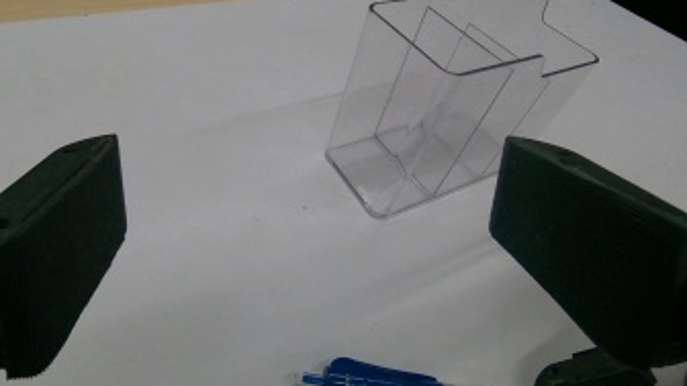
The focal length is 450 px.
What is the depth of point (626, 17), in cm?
51.7
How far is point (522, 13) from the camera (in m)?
0.267
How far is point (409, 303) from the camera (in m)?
0.219
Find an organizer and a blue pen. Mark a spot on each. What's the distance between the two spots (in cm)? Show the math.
Organizer: at (440, 115), depth ≈ 19.8 cm
Blue pen: at (350, 378), depth ≈ 18.2 cm
Offset in the image plane ≈ 11.8 cm
Depth offset = 19.8 − 18.2 = 1.6 cm
Total distance = √(offset in the image plane² + depth offset²) = √(11.8² + 1.6²) = 11.9 cm
